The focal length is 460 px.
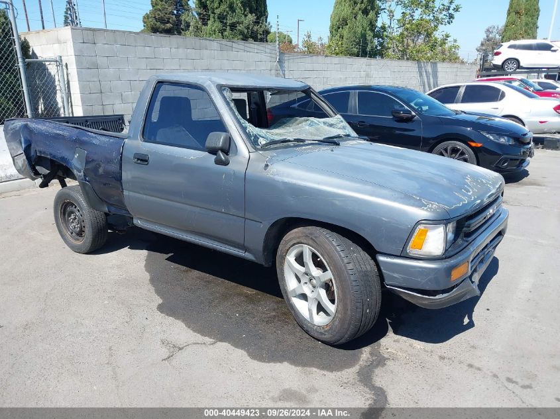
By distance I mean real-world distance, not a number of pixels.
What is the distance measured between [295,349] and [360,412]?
723 millimetres

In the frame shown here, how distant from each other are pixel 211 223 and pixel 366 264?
1369 mm

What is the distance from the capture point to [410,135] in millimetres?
7844

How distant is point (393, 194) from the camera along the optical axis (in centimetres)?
291

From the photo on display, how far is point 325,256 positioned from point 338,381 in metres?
0.80

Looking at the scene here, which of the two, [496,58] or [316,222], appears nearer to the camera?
[316,222]

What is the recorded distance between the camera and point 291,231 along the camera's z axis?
3260 mm

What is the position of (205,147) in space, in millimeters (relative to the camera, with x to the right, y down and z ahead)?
(-581, -488, 3572)

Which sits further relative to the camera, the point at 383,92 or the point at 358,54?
the point at 358,54

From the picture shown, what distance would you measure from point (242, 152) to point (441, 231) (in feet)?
5.10

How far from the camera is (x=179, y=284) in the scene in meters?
4.25

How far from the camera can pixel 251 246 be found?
3.53 metres

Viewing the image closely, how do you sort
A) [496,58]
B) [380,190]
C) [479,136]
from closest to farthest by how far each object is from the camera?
[380,190]
[479,136]
[496,58]

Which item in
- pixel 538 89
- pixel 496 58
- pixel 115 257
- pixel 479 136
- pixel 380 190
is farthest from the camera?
pixel 496 58

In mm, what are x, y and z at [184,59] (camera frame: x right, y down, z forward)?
(-2258, -3544, 10797)

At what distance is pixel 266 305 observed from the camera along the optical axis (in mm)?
3873

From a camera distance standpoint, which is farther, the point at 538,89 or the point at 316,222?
the point at 538,89

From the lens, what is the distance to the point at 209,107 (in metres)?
3.81

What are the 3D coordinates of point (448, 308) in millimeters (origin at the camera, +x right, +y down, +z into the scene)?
(1419, 832, 3846)

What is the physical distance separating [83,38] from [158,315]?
6964mm

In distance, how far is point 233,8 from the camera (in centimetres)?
2078

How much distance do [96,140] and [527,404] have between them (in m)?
4.06

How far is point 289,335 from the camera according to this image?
3.42 meters
